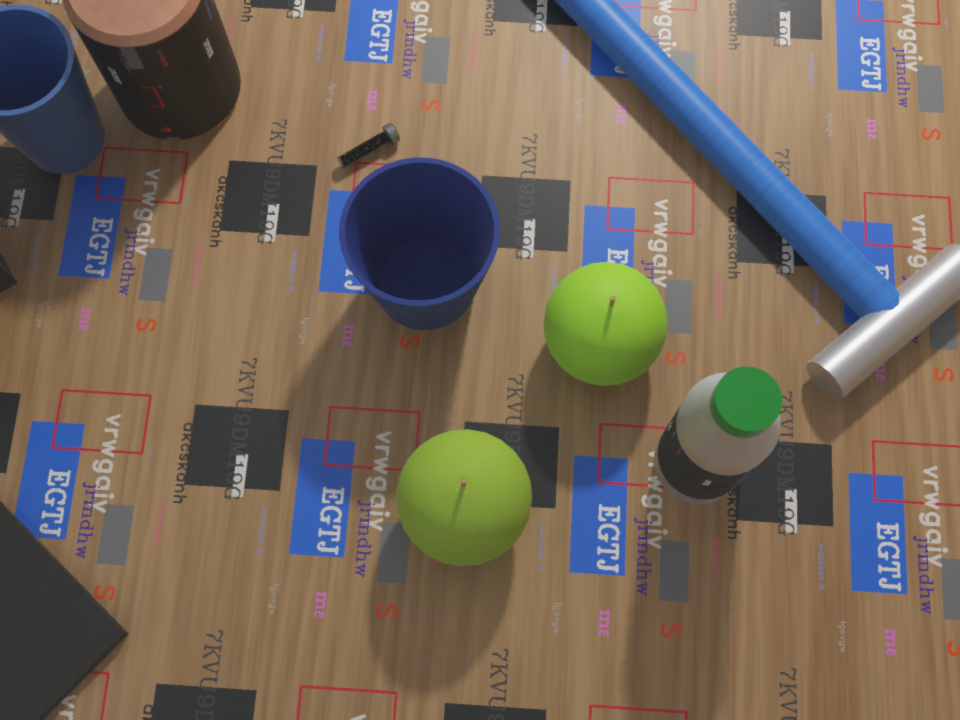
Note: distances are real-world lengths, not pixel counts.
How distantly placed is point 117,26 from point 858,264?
16.37 inches

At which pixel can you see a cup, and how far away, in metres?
(29, 76), 0.685 metres

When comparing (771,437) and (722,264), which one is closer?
(771,437)

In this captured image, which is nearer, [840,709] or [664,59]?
[840,709]

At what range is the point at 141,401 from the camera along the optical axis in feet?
2.181

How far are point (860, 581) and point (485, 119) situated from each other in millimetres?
340

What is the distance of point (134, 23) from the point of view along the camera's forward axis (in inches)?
24.02

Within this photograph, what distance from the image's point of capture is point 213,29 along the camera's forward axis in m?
0.648

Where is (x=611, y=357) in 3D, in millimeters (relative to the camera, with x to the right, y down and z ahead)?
(68, -1, 619)

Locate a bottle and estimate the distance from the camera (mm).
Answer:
(719, 435), 546 mm

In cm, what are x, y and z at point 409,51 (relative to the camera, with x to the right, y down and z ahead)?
(-4.3, -18.9, 73.1)

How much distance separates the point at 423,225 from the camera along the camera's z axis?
2.225 feet

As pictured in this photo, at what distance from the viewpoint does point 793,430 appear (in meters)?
0.661

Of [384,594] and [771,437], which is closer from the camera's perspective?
[771,437]

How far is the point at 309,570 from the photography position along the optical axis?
0.637m

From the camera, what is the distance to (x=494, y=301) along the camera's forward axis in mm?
683

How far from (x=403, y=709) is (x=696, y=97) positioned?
1.246 feet

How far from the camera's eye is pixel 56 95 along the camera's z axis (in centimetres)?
62.4

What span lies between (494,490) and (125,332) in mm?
240
